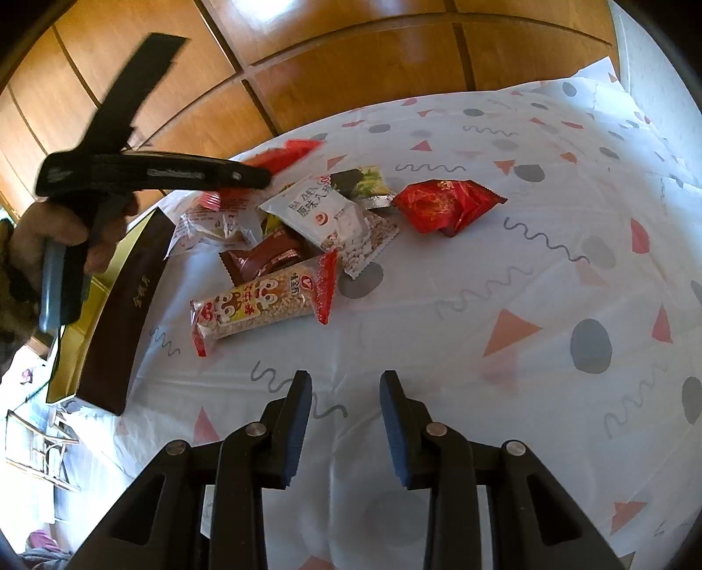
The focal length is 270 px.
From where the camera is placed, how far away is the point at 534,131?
0.688ft

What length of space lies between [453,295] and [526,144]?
223 mm

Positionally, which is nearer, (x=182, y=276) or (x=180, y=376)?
(x=180, y=376)

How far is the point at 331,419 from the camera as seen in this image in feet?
0.411

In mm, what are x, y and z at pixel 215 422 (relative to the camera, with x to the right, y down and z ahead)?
(-82, 73, 145)

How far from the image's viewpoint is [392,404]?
93 mm

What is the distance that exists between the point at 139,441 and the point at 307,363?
0.170 m

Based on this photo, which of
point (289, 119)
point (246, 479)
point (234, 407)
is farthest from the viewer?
point (289, 119)

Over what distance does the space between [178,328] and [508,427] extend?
0.251 m

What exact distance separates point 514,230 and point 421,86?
1.269ft

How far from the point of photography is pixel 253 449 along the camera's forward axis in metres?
0.069

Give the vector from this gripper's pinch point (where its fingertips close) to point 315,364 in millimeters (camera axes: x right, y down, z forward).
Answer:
(-17, -4, 17)

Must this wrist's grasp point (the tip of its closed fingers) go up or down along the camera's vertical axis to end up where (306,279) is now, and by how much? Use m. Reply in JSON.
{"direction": "up", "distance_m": 0.051}

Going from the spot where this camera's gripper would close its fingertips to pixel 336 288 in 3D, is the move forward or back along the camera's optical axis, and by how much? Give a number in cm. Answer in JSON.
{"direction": "forward", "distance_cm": 4.2}

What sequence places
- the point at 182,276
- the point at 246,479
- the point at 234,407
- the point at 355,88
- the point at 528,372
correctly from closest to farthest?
the point at 246,479, the point at 528,372, the point at 234,407, the point at 182,276, the point at 355,88

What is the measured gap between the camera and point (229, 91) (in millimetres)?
362

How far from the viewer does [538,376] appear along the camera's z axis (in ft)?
0.327

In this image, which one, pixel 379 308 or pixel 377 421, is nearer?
pixel 377 421

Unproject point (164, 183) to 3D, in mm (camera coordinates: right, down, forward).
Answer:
(-99, -68, 113)

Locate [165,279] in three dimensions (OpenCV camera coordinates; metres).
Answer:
(-0.211, -0.030, 0.265)

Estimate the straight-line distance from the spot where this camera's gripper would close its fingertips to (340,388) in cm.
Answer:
0.8

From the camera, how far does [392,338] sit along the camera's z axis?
0.140 metres

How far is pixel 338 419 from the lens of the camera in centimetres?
12.4

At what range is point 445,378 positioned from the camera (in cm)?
11.8

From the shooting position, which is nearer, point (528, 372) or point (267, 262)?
point (528, 372)

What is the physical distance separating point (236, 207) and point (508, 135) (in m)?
0.300

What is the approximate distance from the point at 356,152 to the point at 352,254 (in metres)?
0.181
